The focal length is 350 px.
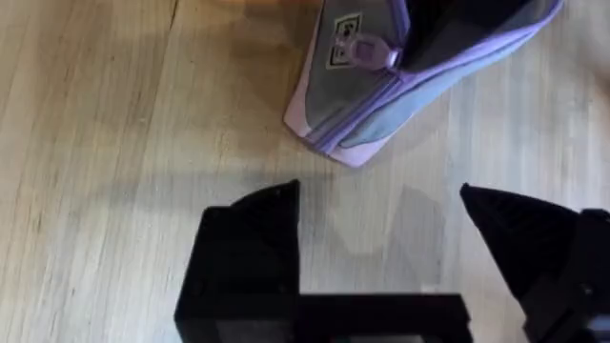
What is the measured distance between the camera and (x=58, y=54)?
0.24 meters

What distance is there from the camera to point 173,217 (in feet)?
0.79

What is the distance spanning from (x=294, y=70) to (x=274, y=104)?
0.03 meters

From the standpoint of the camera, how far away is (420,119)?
0.932 feet

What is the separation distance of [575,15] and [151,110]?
386mm

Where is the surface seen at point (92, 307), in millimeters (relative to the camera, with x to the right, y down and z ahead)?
(-136, 86, 225)

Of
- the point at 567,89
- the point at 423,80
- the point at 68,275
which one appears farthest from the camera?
the point at 567,89

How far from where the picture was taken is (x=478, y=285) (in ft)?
0.91

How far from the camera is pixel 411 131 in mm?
281

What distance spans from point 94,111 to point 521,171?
33.8 cm

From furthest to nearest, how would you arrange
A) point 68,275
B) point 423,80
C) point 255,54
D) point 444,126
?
point 444,126, point 255,54, point 68,275, point 423,80

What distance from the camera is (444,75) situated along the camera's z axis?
192 millimetres

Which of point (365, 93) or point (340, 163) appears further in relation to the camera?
point (340, 163)

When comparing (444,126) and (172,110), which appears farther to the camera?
(444,126)

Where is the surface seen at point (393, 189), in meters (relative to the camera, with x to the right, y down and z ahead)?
(0.071, 0.011, 0.273)

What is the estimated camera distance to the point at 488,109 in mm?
297

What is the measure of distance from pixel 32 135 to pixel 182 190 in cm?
10.3

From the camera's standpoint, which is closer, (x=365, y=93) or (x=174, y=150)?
(x=365, y=93)

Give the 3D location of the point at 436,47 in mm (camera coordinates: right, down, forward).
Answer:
(69, -66, 180)

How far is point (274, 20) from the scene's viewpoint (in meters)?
0.27

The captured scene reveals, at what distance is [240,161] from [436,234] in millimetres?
163

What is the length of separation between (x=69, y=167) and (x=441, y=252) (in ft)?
0.91

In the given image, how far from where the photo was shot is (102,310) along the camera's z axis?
22.6 centimetres
